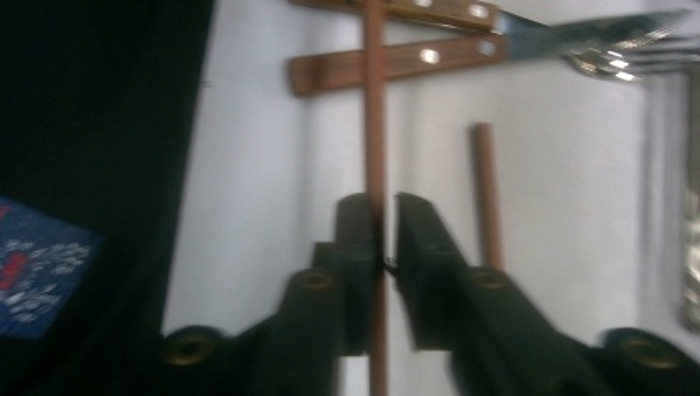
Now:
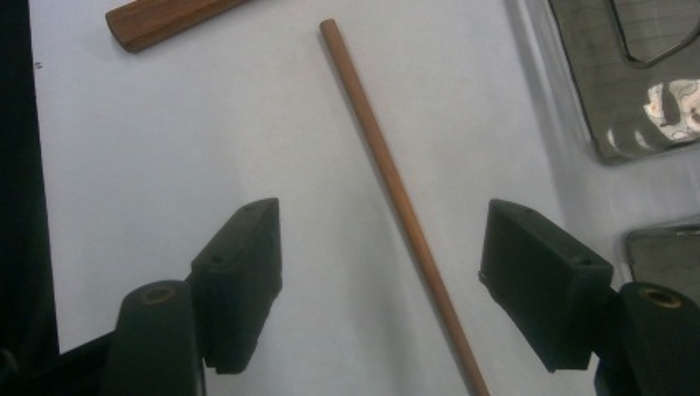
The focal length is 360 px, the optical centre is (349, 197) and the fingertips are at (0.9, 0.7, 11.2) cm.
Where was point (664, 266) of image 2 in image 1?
out of view
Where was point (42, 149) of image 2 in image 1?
[191, 167]
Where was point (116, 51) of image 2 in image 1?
[284, 91]
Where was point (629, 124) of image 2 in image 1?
out of view
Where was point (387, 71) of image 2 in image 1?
[520, 184]
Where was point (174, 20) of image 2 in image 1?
[348, 83]
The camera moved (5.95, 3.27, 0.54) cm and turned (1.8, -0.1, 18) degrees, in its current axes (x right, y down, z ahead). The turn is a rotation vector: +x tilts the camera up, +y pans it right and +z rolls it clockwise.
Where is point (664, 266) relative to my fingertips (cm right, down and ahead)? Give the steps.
Same point in image 1: out of view, so can't triangulate
Depth ~ 14.6 cm
Right of the camera = (x - centre x) * depth / focal length = (664 - 349) * 14.6 / 360 = 12.8 cm
Down from the camera = (y - centre y) * depth / focal length = (266 - 197) * 14.6 / 360 = 2.8 cm
From the fingertips = (right, down, depth) - fingertips = (12.8, 2.8, 14.6) - (0.9, 0.7, 11.2) = (11.9, 2.1, 3.4) cm
Is that point where the fingertips would close? no
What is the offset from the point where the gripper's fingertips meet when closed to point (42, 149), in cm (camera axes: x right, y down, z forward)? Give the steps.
Same point in image 1: (191, 167)
Lens distortion: small
Without the rotation = (191, 167) rotated by (-1.8, 0.1, -18) degrees = (192, 228)
Disparity in x = 192 - 42 = 150 px
Pixels from centre = 192 - 349 = -157 px
Depth = (focal length * move right - pixels from centre * move ahead) / disparity = (360 * 5.95 - (-157) * 0.54) / 150 = (2142 - (-84.78)) / 150 = 2226.78 / 150 = 14.8 cm
Right of the camera ~ -12.8 cm
Down from the camera ~ -2.0 cm
From the fingertips = (right, down, depth) - fingertips = (-12.8, -2.0, 14.8) - (0.9, 0.7, 11.2) = (-13.7, -2.7, 3.6) cm
Is that point where the fingertips would close? no
